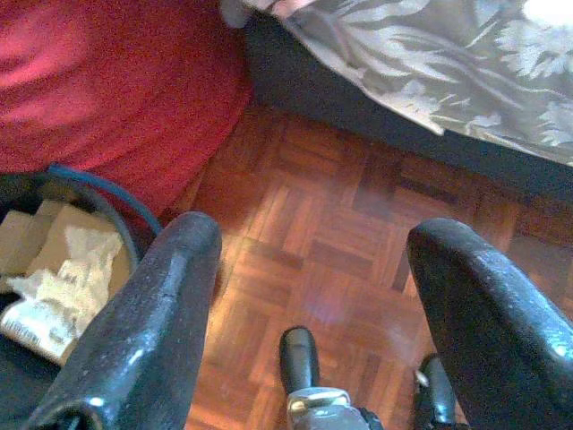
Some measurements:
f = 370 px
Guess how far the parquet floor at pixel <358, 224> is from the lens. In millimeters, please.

That's 718 millimeters.

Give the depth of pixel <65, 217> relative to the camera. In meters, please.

Estimated at 0.551 meters.

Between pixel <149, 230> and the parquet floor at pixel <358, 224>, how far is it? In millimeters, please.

387 millimeters

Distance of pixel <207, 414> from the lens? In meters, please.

Around 0.671 meters.

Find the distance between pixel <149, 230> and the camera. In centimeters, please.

Approximately 56.9 centimeters.

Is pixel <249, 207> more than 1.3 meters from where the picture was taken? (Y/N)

N

